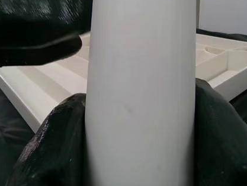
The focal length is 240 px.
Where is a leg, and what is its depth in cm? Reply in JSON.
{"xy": [141, 83], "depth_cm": 6.7}
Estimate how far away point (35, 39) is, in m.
0.075
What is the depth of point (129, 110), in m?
0.066
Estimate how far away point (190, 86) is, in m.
0.072
